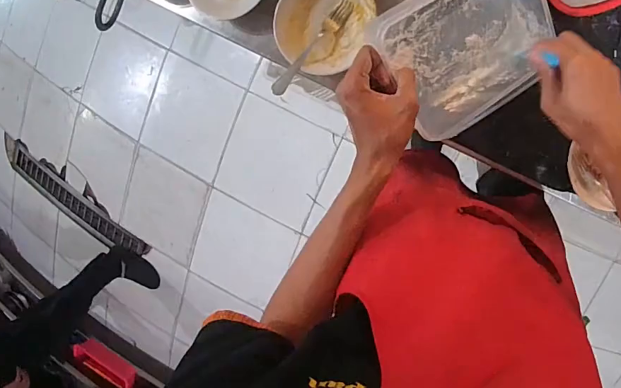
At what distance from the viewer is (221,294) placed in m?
1.842

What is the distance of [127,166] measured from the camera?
5.981 feet

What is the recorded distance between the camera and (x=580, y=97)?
35.5 cm

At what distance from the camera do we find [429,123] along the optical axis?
55.9 centimetres

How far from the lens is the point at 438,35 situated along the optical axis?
518mm

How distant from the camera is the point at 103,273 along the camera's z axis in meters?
1.942

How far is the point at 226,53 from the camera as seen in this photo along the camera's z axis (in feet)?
5.278

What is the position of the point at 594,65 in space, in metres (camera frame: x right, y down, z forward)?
(0.272, -0.125, 0.346)

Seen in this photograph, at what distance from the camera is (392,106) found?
0.448 meters

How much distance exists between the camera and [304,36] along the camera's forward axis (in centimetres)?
64.9

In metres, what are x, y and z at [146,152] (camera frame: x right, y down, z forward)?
(-0.723, -0.153, 1.790)
